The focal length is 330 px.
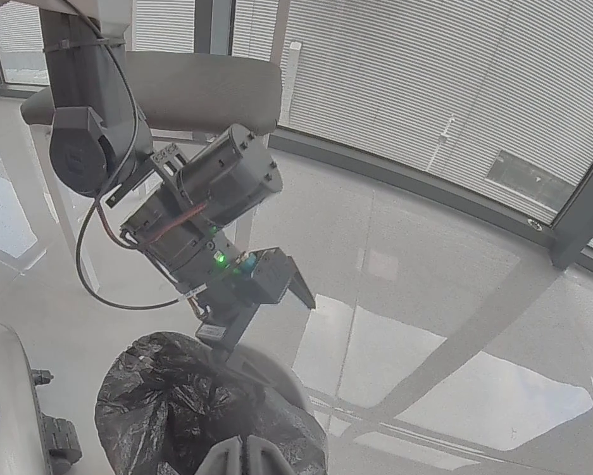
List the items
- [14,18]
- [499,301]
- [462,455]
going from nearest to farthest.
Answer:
[462,455] < [499,301] < [14,18]

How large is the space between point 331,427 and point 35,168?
1.203 metres

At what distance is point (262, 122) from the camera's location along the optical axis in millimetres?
395

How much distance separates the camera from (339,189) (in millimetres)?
1130

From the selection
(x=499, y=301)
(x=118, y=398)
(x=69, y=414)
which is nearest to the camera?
(x=118, y=398)

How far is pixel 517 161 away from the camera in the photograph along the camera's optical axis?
1123mm

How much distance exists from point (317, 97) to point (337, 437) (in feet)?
3.529

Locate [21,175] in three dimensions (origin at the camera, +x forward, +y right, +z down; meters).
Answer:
(0.867, -0.914, -0.238)

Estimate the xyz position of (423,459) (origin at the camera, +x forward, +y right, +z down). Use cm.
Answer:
(53.6, 26.0, 41.3)

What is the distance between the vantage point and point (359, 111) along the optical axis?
1.167 metres

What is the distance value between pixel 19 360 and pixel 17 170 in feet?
3.154

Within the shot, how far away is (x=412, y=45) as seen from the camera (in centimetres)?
99.7

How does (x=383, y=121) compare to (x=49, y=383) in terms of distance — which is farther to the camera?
(x=383, y=121)

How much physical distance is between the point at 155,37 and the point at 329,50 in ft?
2.113

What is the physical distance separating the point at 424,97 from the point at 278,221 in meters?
0.679

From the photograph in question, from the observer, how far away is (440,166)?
122.0 centimetres

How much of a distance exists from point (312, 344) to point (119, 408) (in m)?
0.454

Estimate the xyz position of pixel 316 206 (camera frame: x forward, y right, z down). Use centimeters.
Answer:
(103.3, 6.4, -9.9)

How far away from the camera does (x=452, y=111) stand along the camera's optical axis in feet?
3.582

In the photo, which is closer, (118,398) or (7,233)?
(118,398)

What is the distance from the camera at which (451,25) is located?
0.925m

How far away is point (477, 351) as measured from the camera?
0.756 metres

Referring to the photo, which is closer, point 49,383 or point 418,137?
point 49,383
